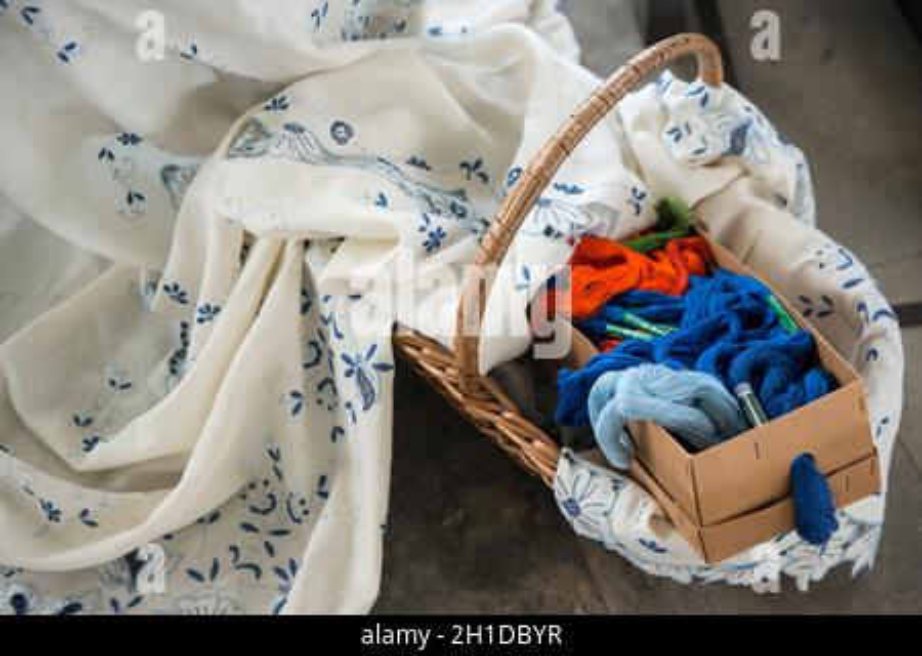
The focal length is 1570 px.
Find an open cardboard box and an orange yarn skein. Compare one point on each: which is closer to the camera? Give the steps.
Open cardboard box: at (757, 458), depth: about 109.0 cm
Orange yarn skein: at (630, 271), depth: about 124.1 cm
Compare the depths: 109.0 < 124.1
Closer: open cardboard box
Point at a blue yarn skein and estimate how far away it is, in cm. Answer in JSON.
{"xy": [662, 406], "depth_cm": 109.4}
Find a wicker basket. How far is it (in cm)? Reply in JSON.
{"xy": [492, 253], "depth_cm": 113.2}
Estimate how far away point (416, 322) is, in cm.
122.9
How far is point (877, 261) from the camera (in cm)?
151.5
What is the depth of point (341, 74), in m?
1.34
